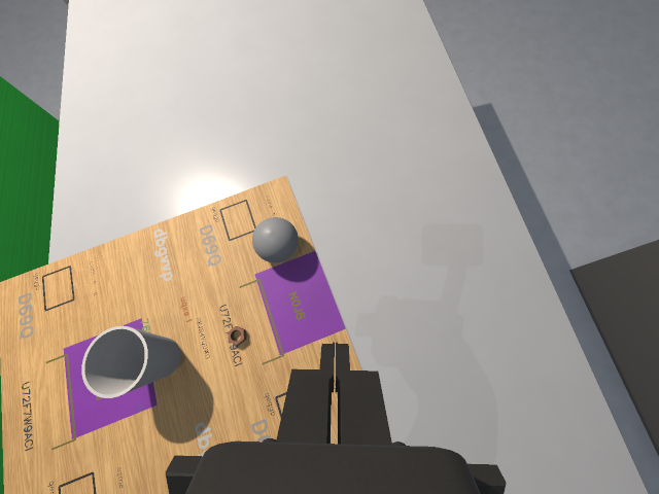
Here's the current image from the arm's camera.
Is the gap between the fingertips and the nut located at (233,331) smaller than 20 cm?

No.

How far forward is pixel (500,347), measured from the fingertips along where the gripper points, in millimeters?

Around 175 mm.

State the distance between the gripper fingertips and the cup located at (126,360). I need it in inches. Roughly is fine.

Around 12 in.

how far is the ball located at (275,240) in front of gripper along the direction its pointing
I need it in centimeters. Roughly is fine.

Around 20 cm.

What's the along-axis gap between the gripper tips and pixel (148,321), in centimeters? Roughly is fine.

Around 20 cm.

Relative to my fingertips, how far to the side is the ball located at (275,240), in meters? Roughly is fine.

0.07 m left.

